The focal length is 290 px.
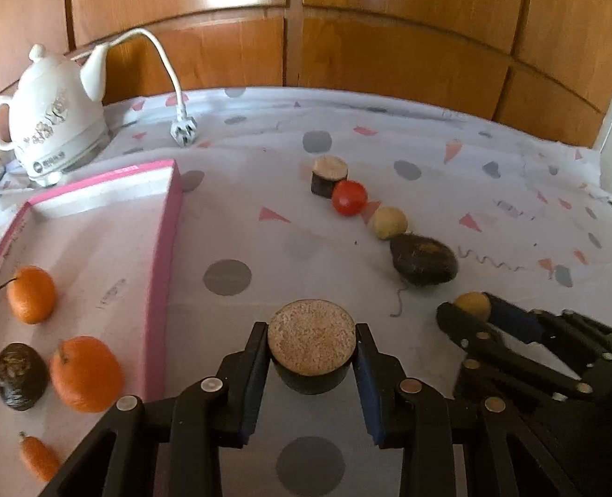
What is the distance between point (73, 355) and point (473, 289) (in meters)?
0.248

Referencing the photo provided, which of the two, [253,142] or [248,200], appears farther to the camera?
[253,142]

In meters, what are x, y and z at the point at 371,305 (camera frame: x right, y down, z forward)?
(0.040, 0.035, 0.169)

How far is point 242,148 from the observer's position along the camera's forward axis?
274mm

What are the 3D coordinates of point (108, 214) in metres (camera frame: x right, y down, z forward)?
(-0.175, -0.031, 0.209)

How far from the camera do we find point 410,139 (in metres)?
0.294

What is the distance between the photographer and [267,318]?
15.7 cm

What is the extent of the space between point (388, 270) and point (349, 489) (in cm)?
13.9

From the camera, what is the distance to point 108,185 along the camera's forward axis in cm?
21.2

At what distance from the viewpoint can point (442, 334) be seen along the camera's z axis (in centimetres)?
15.6

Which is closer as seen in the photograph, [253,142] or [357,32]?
[253,142]

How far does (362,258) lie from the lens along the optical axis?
0.197 m

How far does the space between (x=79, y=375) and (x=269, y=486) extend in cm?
9.9

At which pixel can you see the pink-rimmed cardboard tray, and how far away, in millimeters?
(163, 266), 161 millimeters

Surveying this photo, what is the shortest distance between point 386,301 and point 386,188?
0.130 m

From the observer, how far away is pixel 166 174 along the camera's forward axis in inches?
8.61

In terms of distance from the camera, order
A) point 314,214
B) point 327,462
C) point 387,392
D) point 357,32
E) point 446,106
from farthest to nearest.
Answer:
point 446,106 → point 357,32 → point 314,214 → point 327,462 → point 387,392

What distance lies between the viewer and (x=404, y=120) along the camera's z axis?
1.234 ft
